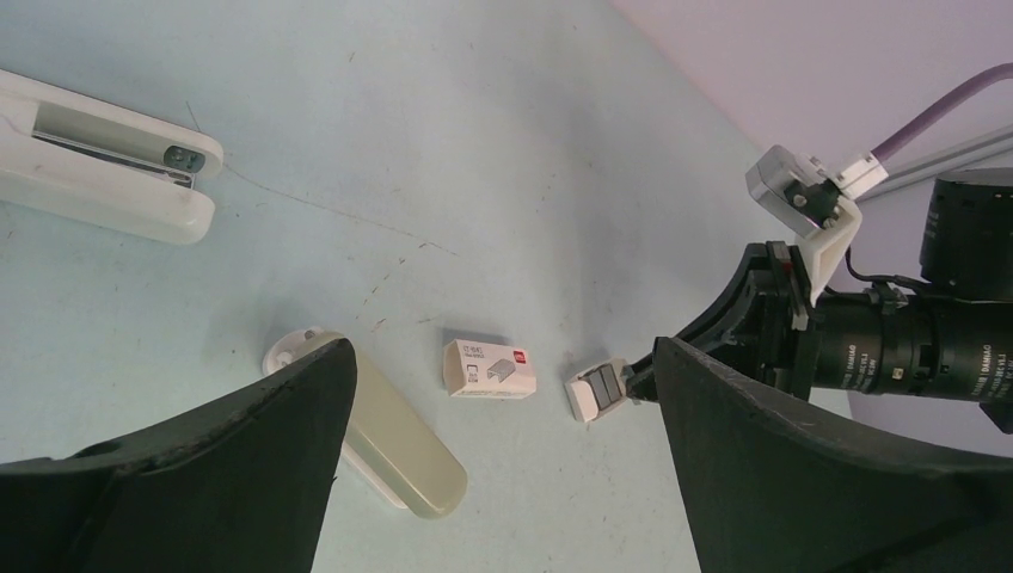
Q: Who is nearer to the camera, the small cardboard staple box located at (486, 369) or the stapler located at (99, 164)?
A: the stapler
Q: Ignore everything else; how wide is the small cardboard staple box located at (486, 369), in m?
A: 0.031 m
